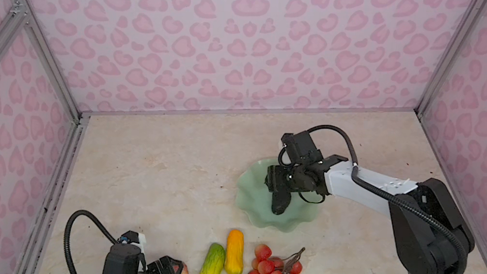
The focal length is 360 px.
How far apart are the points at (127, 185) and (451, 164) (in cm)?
99.6
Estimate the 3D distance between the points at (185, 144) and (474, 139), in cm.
84.7
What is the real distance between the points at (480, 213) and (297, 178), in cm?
58.7
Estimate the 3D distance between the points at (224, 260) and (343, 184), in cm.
36.7
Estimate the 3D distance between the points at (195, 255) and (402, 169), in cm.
65.9
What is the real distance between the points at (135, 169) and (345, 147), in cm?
65.3
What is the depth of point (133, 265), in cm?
66.8
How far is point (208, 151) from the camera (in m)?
1.14
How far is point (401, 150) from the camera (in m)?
1.13
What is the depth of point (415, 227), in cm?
51.7
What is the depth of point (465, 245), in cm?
53.3
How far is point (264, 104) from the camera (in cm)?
125.6
